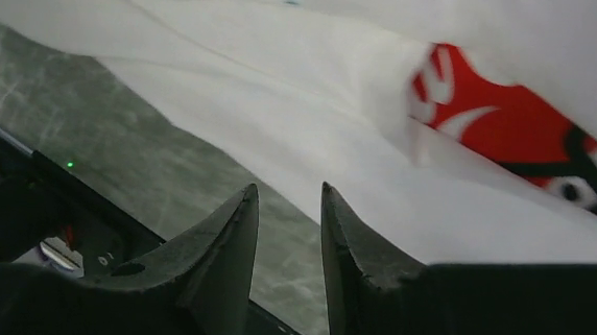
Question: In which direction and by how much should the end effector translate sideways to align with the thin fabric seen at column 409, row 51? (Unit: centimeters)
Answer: right 5.3 cm

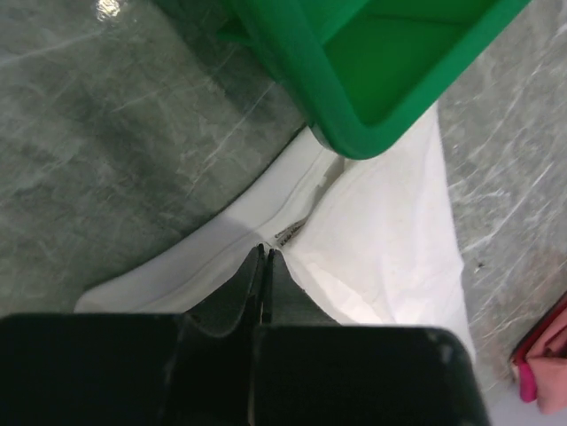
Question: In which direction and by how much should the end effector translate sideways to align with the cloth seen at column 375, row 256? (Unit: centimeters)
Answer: right 6.7 cm

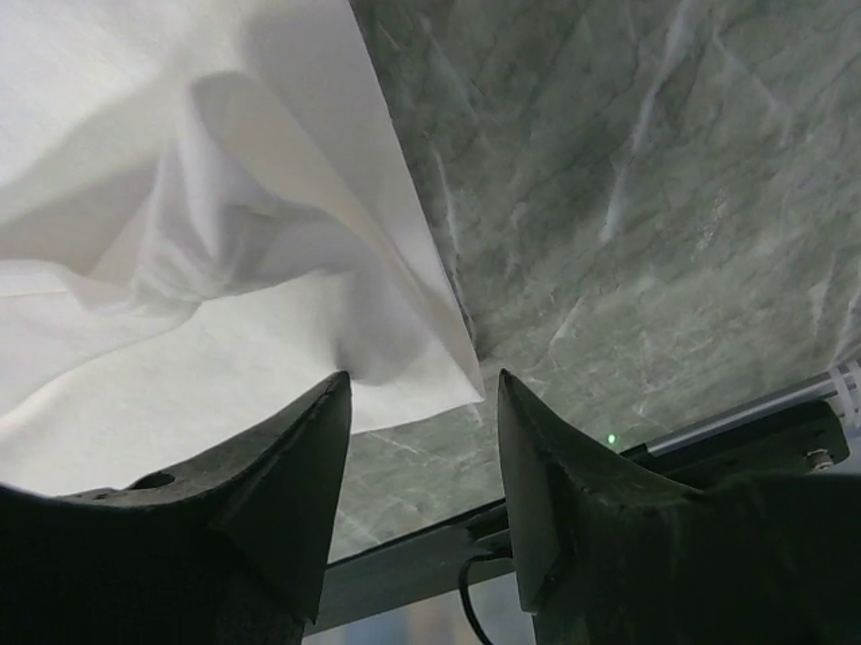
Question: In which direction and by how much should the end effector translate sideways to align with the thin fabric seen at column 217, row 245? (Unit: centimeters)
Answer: left 4.1 cm

